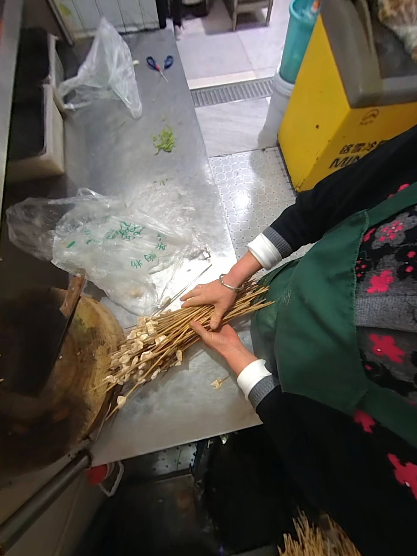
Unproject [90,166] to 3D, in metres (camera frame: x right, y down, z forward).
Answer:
(-0.445, -0.419, 0.719)

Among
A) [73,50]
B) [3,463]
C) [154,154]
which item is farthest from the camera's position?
[73,50]

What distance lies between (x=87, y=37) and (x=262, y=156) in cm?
130.4

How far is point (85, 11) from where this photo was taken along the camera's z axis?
2.908 feet

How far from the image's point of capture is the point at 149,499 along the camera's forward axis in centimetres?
90.8

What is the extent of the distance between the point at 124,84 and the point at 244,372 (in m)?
1.130

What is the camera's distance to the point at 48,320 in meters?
0.514

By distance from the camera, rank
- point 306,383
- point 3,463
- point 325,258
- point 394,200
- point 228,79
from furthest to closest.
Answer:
point 228,79 > point 3,463 > point 325,258 > point 306,383 > point 394,200

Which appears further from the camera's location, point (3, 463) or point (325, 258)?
point (3, 463)

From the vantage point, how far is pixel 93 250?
50.3 cm

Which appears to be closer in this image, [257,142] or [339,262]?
[339,262]

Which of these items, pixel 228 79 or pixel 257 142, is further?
pixel 228 79

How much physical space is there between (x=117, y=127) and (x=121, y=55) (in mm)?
317

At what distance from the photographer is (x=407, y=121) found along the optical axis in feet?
3.452

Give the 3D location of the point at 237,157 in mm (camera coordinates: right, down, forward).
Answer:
(253, -1053, 1676)

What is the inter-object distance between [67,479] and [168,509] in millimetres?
823

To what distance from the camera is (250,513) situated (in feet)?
2.250

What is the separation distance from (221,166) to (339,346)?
1795 mm

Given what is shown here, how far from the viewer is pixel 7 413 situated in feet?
1.458

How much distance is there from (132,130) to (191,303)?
0.806 meters

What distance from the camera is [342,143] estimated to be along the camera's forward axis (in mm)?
1150

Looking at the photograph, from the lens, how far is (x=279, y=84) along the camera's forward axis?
148.2cm

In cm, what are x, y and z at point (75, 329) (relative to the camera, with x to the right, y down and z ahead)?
(-34.7, 13.5, 50.0)
